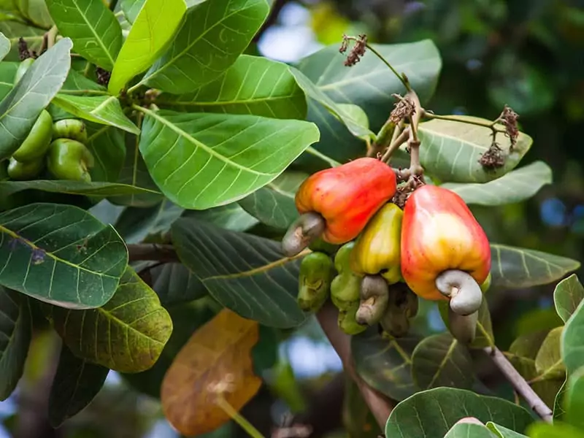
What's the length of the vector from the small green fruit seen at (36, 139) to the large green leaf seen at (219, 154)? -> about 12.7 centimeters
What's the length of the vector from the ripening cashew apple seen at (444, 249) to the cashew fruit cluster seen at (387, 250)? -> about 5.6 centimeters
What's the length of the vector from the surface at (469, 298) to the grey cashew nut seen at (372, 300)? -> about 8.6 centimeters
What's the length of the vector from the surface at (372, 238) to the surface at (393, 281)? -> about 3.4 centimeters
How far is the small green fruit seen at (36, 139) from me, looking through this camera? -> about 84.6 centimeters
